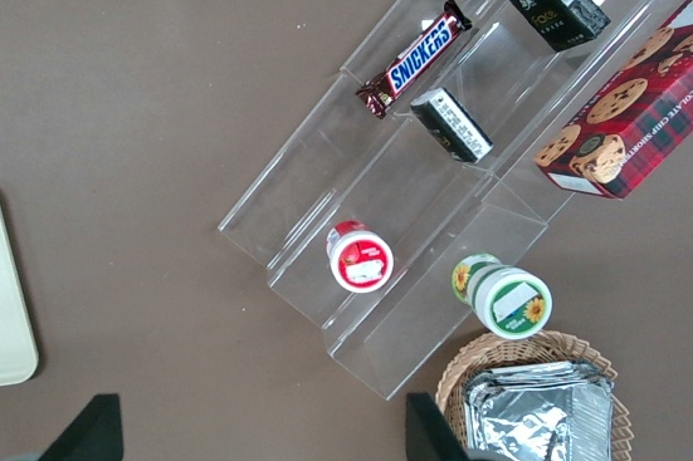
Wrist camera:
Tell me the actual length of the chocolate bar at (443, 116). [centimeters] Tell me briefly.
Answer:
7.6 cm.
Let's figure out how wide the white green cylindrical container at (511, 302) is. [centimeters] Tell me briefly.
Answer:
Approximately 5.0 cm.
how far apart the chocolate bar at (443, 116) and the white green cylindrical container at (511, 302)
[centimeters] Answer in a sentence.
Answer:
It's about 16.3 cm.
